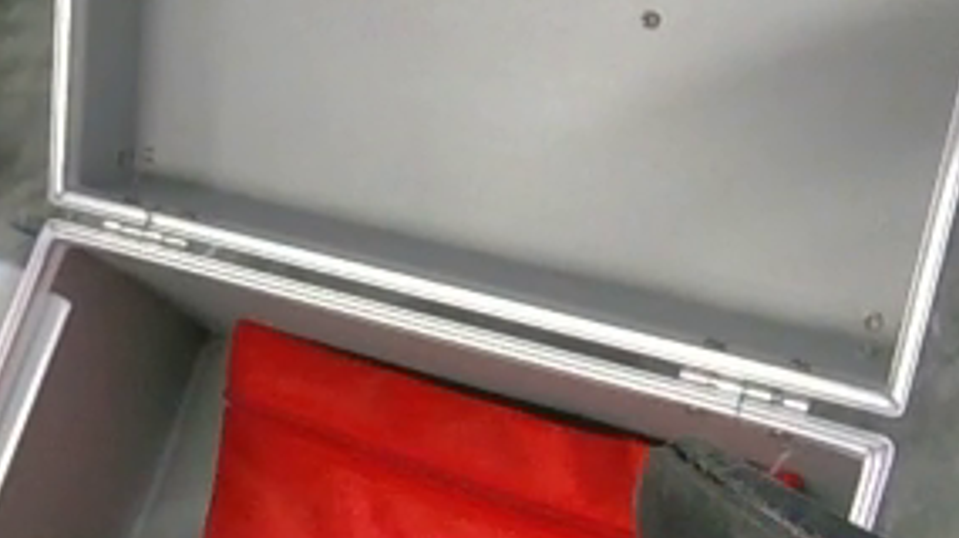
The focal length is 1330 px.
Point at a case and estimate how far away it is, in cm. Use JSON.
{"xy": [529, 18], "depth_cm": 36.6}
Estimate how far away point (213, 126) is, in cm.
42.6
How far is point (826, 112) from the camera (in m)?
0.330
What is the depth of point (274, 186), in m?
0.419
